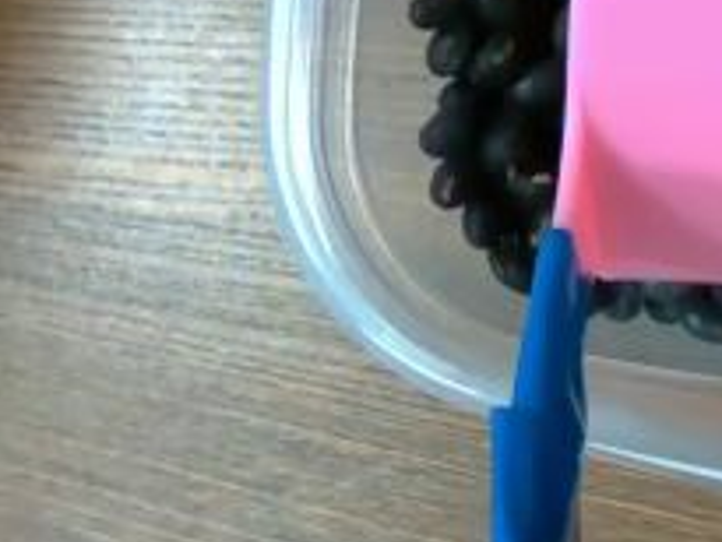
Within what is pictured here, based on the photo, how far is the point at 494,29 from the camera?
16.3 cm

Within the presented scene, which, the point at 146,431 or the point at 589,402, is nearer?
the point at 589,402

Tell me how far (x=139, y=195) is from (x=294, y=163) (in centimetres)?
10.9

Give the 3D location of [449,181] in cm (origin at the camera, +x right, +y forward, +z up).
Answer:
(1.3, 16.6, 1.3)

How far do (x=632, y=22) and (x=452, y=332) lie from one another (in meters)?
0.04

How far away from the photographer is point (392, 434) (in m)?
0.22

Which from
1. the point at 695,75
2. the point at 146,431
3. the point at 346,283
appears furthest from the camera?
the point at 146,431

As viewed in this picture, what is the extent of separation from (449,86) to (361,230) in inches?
1.22

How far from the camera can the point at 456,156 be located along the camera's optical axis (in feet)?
0.54

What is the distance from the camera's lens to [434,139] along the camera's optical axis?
0.17m

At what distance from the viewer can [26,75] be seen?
26.2 cm

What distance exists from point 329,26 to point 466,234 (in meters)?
0.04

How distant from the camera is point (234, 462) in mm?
238

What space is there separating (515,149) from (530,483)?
0.08m

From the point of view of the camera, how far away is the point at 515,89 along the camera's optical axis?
0.16 metres

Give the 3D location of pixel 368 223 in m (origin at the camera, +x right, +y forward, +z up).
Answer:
(0.002, 0.151, 0.006)

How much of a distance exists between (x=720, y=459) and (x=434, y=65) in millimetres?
71

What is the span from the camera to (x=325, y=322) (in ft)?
0.75

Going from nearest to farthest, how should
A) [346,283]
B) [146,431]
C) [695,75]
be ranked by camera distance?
[695,75], [346,283], [146,431]

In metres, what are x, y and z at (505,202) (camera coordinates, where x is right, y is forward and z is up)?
(0.022, 0.166, 0.010)

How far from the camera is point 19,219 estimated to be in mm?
262

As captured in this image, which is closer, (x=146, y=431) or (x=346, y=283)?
(x=346, y=283)
